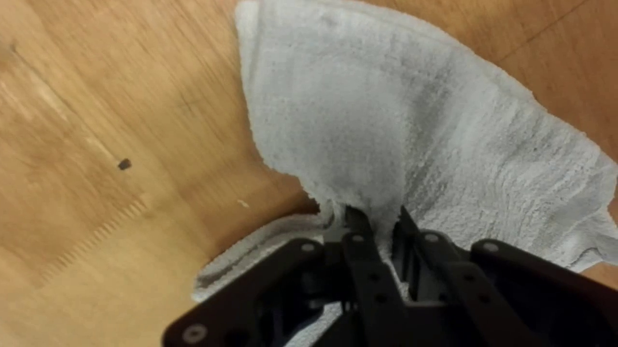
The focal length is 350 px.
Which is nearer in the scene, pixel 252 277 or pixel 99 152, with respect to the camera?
pixel 252 277

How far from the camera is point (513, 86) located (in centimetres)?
16.5

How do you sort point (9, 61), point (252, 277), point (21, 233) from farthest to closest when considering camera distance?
point (21, 233)
point (9, 61)
point (252, 277)

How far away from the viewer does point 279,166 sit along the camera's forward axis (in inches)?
6.40

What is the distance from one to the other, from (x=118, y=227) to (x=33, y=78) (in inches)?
2.90

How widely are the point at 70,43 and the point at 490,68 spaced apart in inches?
7.15

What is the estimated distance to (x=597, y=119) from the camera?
0.180 meters

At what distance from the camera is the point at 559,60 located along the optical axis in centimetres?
16.9

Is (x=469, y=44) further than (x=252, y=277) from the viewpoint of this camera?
Yes

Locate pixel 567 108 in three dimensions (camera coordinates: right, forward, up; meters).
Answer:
(0.128, 0.177, 0.034)

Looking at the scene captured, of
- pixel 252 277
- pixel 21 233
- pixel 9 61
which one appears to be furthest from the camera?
pixel 21 233

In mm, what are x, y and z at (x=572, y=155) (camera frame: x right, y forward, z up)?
(124, 168, 9)

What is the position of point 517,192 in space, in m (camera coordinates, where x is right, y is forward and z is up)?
(0.101, 0.173, -0.008)

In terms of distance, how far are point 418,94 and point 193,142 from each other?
10.3cm

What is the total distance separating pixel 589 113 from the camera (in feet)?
0.588

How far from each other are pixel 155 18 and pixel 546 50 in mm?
176

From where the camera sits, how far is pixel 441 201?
0.561 ft

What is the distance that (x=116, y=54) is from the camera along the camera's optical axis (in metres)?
0.149

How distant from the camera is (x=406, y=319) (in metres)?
0.080

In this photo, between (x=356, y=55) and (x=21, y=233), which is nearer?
(x=356, y=55)

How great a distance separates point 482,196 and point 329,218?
0.076 m

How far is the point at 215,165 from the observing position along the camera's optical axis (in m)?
0.167

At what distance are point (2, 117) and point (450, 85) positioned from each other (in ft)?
0.633
